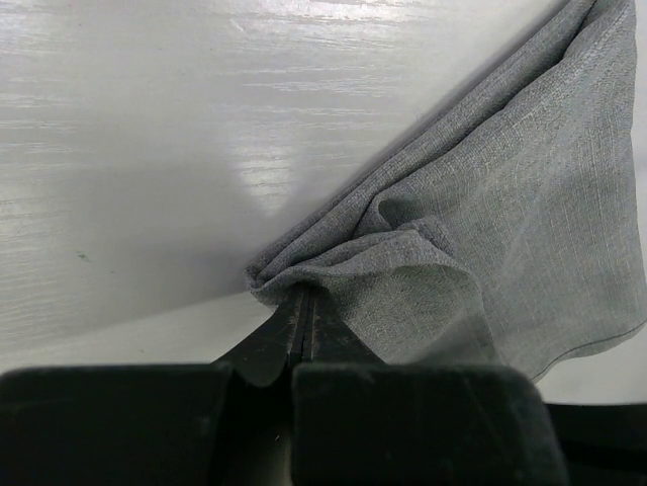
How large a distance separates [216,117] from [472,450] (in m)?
0.109

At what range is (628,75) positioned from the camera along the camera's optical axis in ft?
0.559

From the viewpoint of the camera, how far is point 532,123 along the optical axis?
15.7 centimetres

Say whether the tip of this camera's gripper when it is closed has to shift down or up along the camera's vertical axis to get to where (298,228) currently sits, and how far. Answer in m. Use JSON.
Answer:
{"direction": "up", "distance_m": 0.024}

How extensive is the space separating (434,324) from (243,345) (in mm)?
124

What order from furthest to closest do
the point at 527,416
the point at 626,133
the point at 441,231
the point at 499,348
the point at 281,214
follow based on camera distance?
the point at 499,348 → the point at 626,133 → the point at 441,231 → the point at 281,214 → the point at 527,416

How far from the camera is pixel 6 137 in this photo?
96 millimetres

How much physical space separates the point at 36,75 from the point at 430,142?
0.398ft

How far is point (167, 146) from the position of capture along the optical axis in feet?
0.370

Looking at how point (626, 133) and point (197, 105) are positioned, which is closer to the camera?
point (197, 105)

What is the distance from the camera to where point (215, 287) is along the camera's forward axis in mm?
144

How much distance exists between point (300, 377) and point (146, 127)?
97 mm

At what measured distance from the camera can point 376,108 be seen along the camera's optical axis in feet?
0.442

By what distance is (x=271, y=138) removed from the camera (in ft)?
0.409

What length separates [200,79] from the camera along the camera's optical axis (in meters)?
0.108

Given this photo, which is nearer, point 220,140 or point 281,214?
point 220,140

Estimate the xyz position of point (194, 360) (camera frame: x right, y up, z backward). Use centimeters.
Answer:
(-5.2, -4.5, -15.7)

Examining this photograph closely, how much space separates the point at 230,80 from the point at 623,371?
46.7cm

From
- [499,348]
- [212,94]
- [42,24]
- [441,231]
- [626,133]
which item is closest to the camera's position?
[42,24]

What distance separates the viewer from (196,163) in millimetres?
119

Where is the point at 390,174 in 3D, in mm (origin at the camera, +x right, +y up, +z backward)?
(24, 28, -149)

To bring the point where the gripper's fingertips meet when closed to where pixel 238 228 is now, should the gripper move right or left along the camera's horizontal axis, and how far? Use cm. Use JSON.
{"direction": "left", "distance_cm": 2.4}

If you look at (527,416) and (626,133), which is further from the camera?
(626,133)

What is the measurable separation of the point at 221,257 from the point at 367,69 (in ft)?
0.261

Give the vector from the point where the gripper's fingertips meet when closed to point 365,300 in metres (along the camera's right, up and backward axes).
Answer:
(0.022, -0.005, -0.012)

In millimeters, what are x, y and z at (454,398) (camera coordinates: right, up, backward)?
(11, -12, -32)

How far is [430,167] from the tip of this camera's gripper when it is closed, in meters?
0.065
